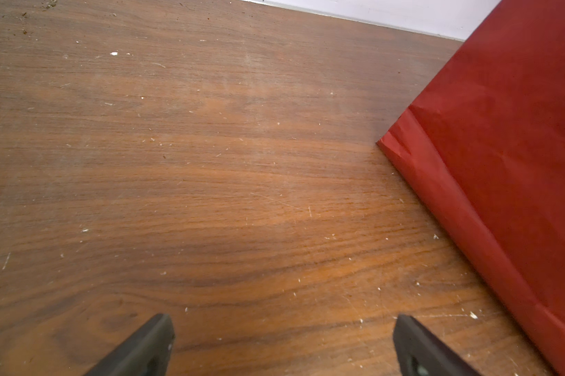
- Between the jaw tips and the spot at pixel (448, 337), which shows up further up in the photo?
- The jaw tips are further up in the photo.
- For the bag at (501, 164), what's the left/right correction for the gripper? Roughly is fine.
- It's 15 cm right.
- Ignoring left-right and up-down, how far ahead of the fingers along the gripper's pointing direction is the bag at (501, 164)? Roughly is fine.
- About 9 cm.
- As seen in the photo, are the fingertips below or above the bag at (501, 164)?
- The fingertips appear below the bag at (501, 164) in the photo.
